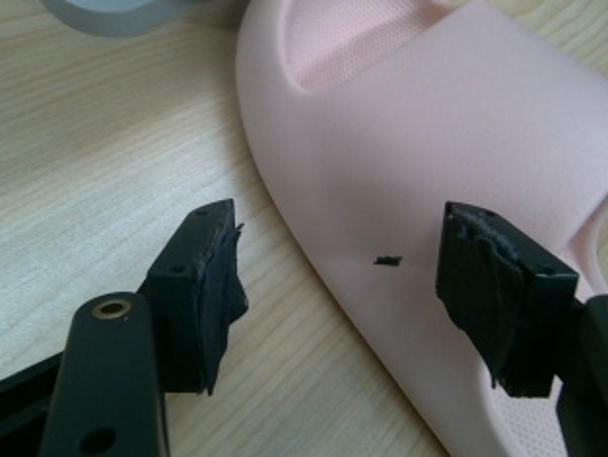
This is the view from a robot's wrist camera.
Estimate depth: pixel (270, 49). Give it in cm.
13.6
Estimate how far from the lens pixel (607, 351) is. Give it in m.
0.061
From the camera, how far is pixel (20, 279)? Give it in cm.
12.2
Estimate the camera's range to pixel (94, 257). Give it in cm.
13.0
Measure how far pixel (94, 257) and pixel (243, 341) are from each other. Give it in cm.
5.4
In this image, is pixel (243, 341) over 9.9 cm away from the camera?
Yes
